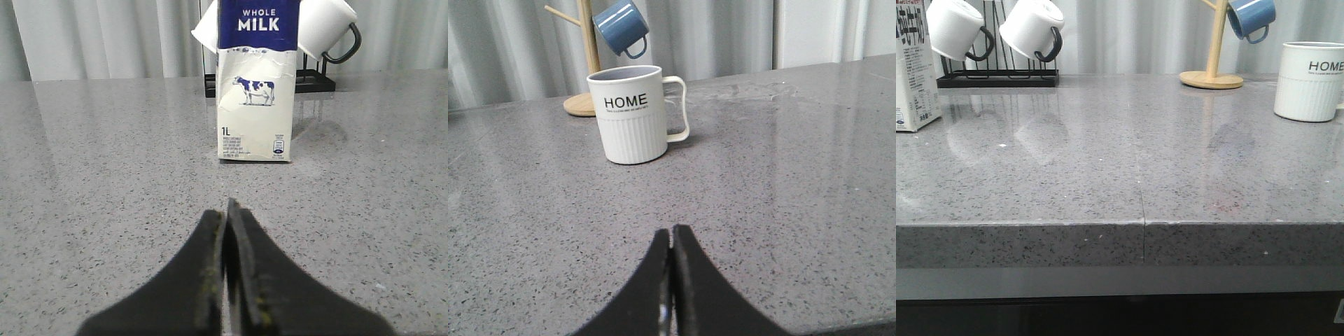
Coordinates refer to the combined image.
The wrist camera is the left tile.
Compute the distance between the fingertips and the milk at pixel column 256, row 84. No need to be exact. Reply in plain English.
About 22 centimeters from the milk at pixel column 256, row 84.

